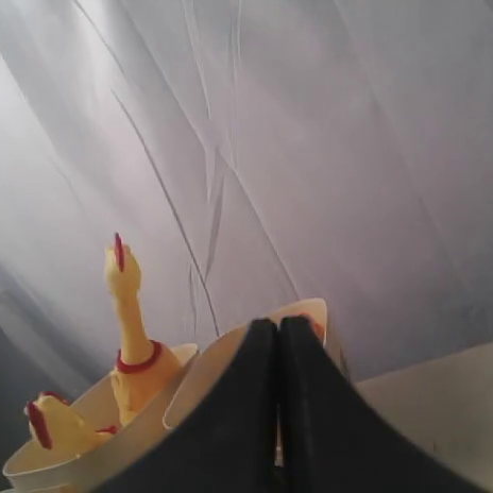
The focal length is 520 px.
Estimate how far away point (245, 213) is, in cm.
87.0
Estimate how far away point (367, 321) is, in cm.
86.9
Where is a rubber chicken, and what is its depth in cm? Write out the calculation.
Pixel: (147, 364)
Edge pixels: (114, 242), (151, 399)
Size in pixels = sqrt((151 - 114)^2 + (399 - 242)^2) = 161 px
Physical size ≈ 19.4 cm
Distance = focal length * physical size / size in pixels = 520 * 19.4 / 161 = 62.7 cm
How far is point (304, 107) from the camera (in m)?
0.800
